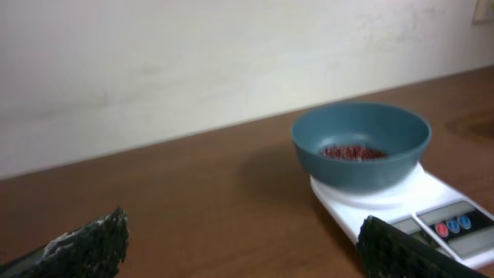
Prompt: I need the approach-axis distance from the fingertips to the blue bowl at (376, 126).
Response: ~11.2 inches.

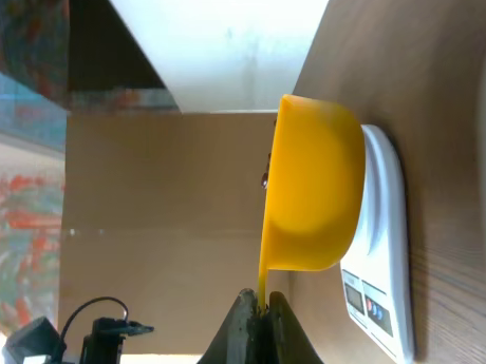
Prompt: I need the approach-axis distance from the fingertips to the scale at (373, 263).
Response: ~7.4 inches.

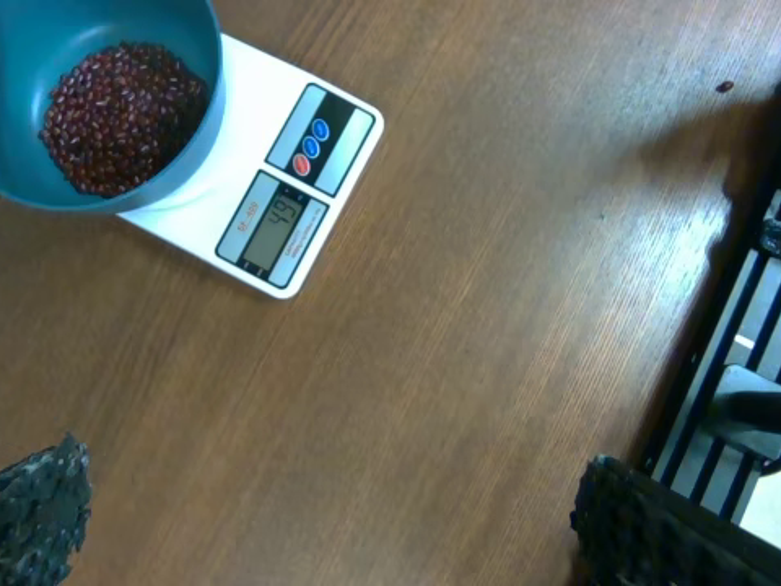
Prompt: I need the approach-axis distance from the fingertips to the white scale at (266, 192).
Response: ~11.4 inches.

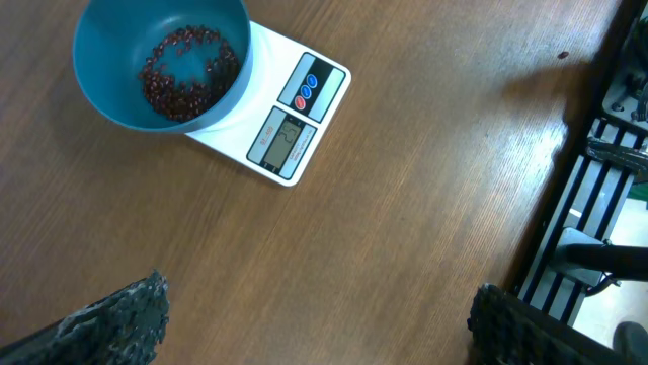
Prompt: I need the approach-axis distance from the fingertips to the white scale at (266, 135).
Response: ~11.0 inches.

